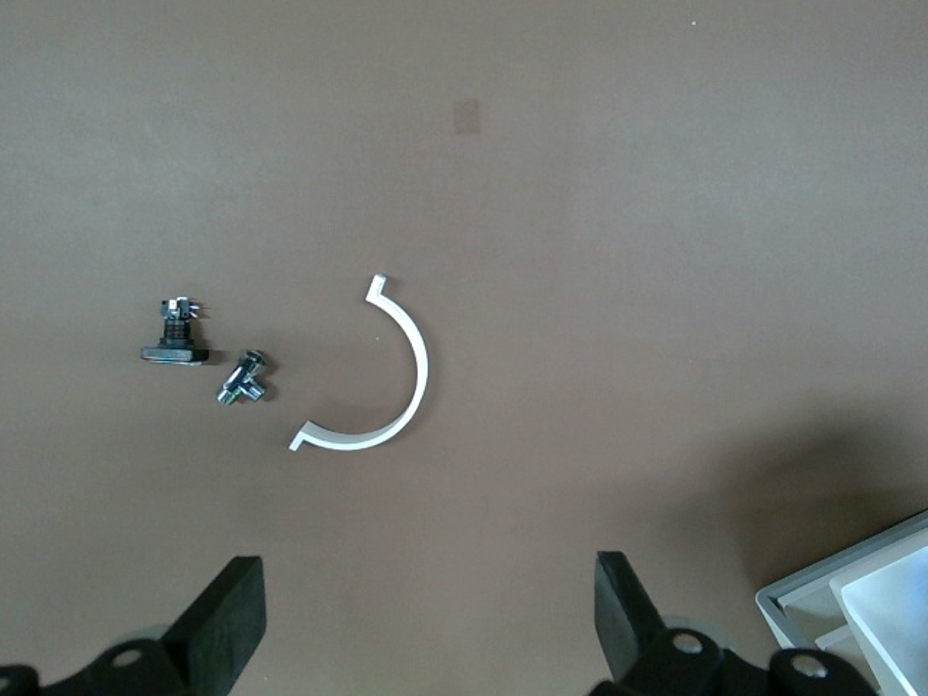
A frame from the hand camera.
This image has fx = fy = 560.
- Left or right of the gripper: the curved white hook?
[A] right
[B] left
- B
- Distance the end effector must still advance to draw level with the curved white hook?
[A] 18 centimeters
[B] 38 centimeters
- B
